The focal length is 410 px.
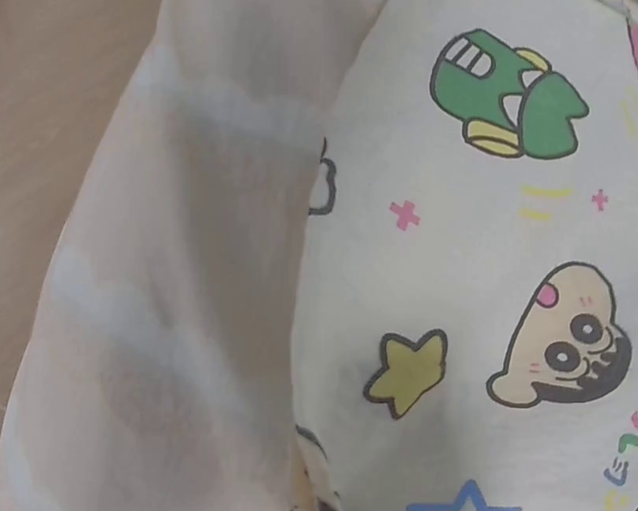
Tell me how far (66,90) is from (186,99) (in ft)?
1.979

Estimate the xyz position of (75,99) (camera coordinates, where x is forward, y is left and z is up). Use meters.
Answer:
(0.562, 0.376, 0.252)

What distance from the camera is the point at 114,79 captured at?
0.572 meters

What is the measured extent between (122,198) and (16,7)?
0.797 meters

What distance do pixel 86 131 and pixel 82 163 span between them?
0.051 metres

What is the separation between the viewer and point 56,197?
53.8 centimetres

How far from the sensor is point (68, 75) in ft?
1.861

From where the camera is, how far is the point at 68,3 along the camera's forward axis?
585mm

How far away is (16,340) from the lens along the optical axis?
49.6 centimetres

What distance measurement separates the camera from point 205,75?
0.417ft

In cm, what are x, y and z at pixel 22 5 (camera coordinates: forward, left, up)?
(57.7, 52.5, 47.1)

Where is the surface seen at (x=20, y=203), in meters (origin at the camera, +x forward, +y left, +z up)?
(0.531, 0.450, 0.091)

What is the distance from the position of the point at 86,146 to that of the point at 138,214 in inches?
21.47

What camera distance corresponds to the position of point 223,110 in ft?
0.410

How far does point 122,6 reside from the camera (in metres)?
0.592

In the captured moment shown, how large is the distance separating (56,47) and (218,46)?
0.660 metres

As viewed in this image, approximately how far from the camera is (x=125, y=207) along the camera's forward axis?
121 mm
